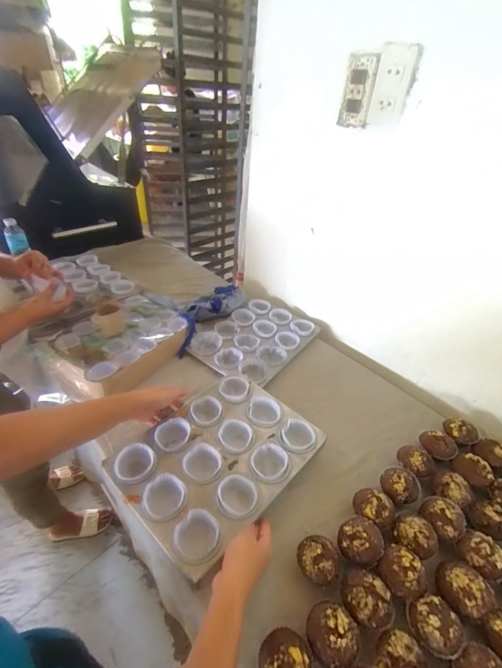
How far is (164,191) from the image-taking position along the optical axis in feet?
6.670

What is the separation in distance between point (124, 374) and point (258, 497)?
1.332 feet

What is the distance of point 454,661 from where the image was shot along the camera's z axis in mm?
397

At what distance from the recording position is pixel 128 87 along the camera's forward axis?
4.216 feet

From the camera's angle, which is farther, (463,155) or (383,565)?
(463,155)

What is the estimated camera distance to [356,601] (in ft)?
1.428

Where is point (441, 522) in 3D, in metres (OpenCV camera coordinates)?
(0.308, 0.306, 0.517)

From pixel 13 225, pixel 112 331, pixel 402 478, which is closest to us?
pixel 402 478

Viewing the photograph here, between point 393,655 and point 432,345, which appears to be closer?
point 393,655

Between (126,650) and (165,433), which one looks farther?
(126,650)

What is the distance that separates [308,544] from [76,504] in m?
1.255

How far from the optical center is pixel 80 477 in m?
1.418

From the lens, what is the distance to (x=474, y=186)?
0.650 meters

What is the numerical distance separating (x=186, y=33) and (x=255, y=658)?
80.93 inches

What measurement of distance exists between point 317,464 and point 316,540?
0.160m

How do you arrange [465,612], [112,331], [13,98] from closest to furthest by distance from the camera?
[465,612], [112,331], [13,98]

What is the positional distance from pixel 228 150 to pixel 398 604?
183.4 centimetres

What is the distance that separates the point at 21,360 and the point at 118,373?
245mm

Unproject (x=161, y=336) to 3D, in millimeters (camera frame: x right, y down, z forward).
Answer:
(-225, 9, 819)

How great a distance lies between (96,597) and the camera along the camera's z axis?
1.127 meters

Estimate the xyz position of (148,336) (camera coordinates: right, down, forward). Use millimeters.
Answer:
(-256, 8, 822)

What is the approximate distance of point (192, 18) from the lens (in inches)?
62.13

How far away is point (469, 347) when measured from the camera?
2.343 ft
